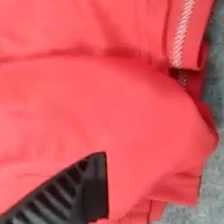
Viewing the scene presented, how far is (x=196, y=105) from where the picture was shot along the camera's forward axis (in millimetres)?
211

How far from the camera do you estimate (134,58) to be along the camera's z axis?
24.1cm

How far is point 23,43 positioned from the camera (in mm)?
255

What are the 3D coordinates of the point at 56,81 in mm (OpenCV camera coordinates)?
(-31, -17, 238)

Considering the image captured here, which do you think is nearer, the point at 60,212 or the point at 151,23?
the point at 60,212

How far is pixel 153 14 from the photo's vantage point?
0.762ft

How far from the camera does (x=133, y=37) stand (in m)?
0.239

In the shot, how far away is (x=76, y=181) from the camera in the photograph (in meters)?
0.121

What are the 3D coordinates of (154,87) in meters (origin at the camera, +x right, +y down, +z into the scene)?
(0.022, -0.013, 0.218)

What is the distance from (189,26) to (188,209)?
0.363 feet

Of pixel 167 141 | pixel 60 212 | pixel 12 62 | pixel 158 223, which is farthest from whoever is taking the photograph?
pixel 158 223

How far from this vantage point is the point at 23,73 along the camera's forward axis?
24.3 centimetres

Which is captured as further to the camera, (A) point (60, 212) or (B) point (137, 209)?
(B) point (137, 209)

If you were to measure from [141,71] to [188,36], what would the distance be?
0.101 ft

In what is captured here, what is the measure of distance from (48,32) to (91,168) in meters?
0.146

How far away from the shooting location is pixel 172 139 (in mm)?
216

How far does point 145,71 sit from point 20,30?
0.269 feet

